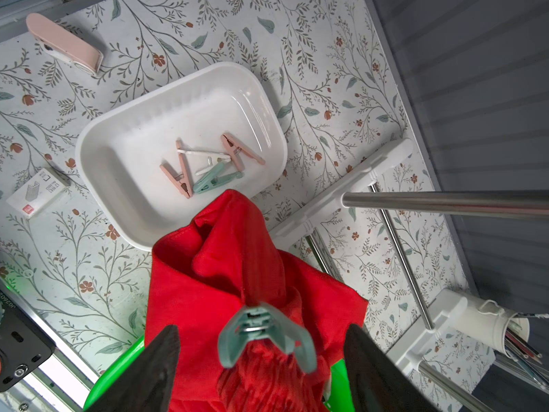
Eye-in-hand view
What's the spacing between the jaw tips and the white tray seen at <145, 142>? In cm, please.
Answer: approx 31.0 centimetres
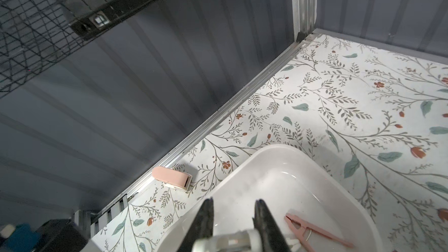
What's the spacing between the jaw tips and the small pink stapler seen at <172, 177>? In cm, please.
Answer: approx 23.0 centimetres
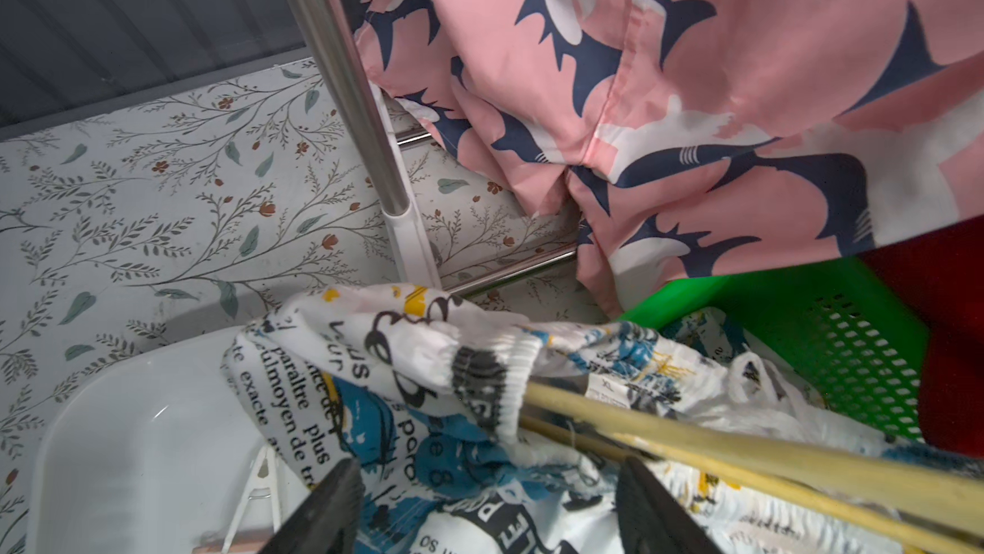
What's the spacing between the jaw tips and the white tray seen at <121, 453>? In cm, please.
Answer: approx 33.8 centimetres
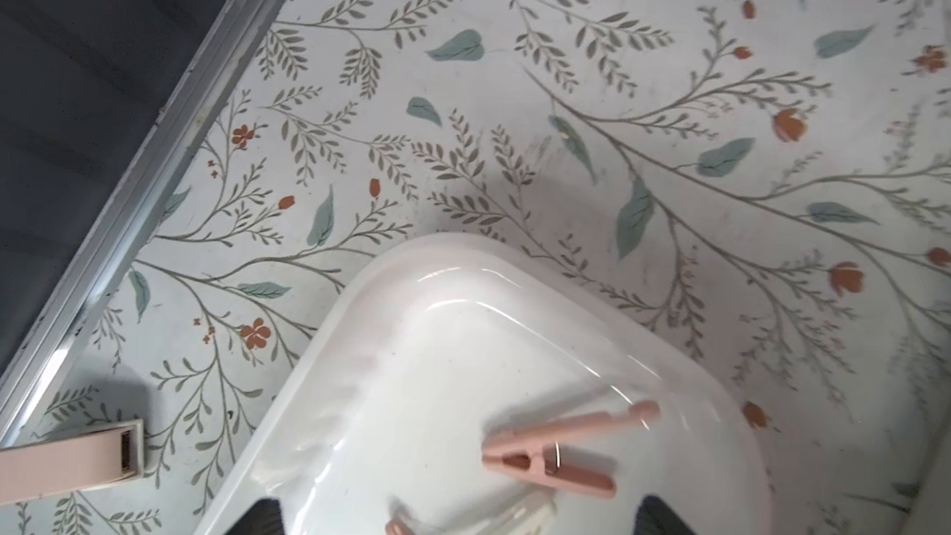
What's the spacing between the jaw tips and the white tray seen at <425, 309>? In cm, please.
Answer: approx 12.9 centimetres
